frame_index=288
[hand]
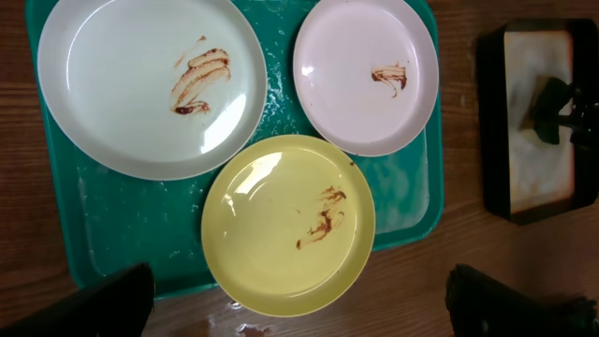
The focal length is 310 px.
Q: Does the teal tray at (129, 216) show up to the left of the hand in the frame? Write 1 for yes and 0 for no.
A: 1
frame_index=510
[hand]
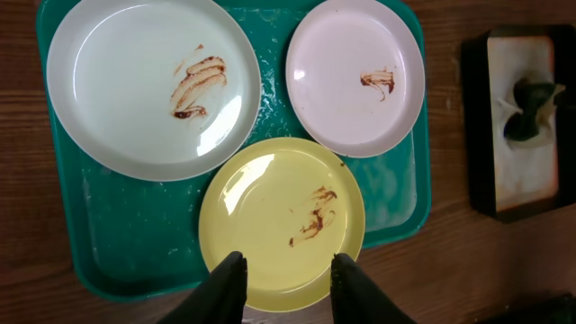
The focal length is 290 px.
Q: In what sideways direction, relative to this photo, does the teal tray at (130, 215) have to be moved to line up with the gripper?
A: Right.
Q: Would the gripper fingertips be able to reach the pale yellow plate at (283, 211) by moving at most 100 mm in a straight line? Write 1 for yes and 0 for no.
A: 0
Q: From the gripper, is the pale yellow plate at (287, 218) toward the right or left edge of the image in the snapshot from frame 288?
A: Left.
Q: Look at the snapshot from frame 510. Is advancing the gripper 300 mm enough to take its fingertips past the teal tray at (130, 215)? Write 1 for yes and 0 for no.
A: 1
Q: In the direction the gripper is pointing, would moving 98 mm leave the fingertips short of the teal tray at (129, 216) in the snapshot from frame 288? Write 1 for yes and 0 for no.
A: 1
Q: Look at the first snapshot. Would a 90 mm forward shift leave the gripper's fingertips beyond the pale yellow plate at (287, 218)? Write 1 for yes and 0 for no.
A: 0
